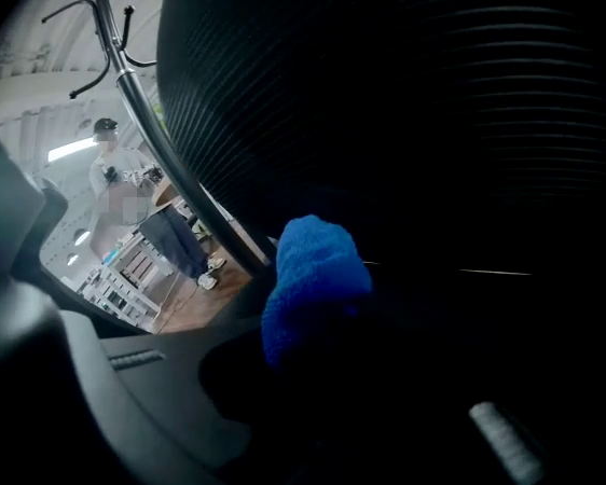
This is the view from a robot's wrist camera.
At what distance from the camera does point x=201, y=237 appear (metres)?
2.008m
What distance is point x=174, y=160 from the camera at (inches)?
10.2in
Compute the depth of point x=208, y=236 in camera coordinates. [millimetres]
2047mm
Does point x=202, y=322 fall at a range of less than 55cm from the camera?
No
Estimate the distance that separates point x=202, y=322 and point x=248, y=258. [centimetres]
83.9cm
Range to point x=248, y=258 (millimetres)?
414mm
